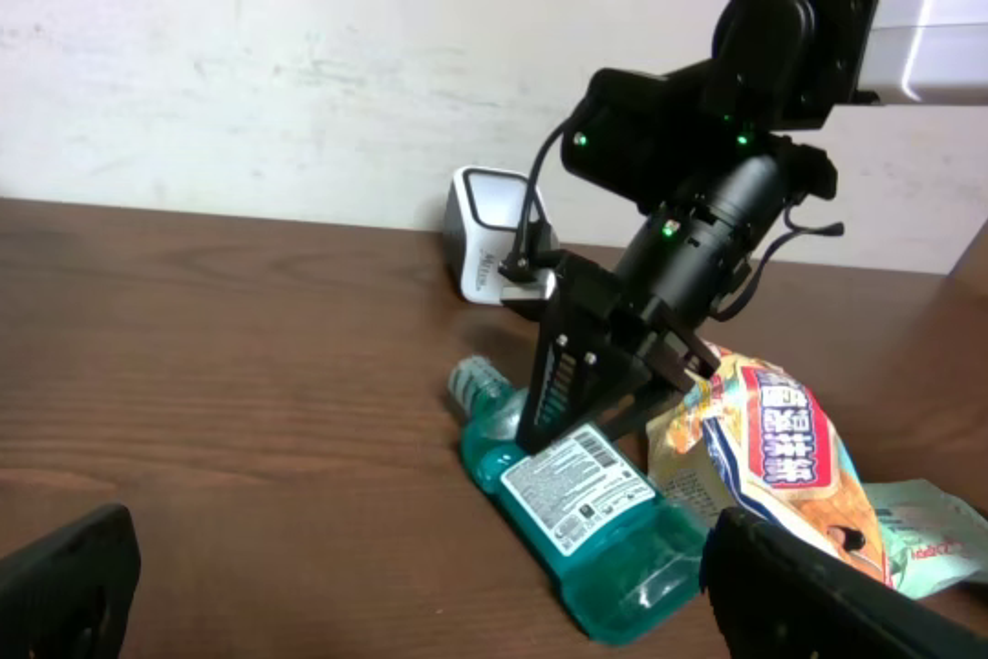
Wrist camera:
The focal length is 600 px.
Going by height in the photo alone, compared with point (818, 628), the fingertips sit higher.
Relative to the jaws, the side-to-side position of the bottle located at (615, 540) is 94 mm to the right.
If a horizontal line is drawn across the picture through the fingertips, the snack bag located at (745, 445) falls above it.
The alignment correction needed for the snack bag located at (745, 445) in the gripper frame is 183 mm to the right and 130 mm down.
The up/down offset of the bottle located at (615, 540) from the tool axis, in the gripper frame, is 140 mm down.
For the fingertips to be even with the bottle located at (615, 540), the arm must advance 137 mm.
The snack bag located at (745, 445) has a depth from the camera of 329 mm.
